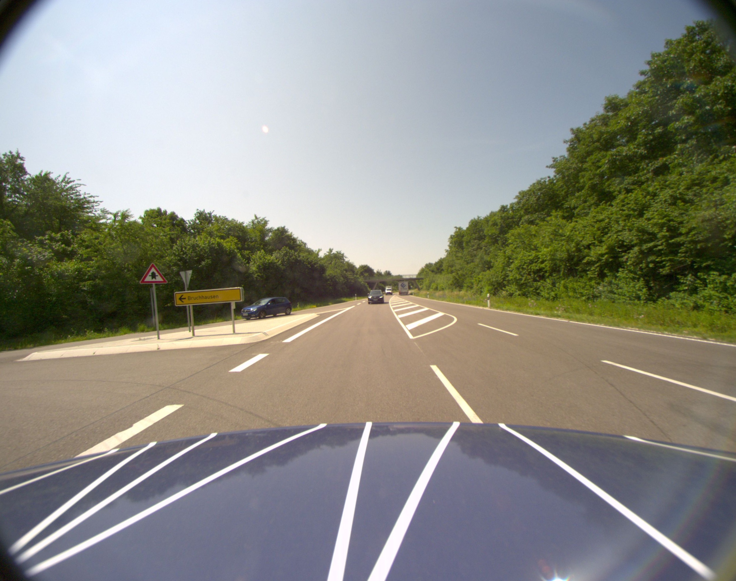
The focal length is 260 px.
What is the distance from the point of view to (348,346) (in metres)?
7.94

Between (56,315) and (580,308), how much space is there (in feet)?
99.1

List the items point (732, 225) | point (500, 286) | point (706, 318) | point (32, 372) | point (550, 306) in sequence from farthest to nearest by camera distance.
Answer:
point (500, 286) → point (550, 306) → point (732, 225) → point (706, 318) → point (32, 372)

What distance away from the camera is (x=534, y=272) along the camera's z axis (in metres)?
21.4

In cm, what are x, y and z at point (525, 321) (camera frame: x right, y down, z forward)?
(745, 133, 1231)

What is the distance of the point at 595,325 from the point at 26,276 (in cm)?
2938

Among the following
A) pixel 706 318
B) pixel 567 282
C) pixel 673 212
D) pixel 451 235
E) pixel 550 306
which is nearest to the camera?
pixel 706 318

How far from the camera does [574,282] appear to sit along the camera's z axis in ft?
55.9

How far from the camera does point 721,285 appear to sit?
9979 millimetres

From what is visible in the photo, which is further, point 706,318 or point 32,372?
point 706,318

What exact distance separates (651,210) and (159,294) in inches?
1234

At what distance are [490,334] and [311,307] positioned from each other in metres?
23.7

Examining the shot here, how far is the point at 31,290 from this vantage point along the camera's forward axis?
587 inches

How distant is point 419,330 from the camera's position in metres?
10.5

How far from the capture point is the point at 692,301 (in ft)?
35.2

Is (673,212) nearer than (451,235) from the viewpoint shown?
Yes

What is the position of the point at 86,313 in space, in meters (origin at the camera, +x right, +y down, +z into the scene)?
(-17.83, 1.24, 16.28)

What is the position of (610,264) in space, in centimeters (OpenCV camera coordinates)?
(1378, -164, 1477)

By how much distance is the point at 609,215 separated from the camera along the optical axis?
17.1 m

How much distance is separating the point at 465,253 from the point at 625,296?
132ft

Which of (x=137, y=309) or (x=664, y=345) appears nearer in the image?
(x=664, y=345)

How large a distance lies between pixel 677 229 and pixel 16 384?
2266cm

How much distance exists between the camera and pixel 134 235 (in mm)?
17973
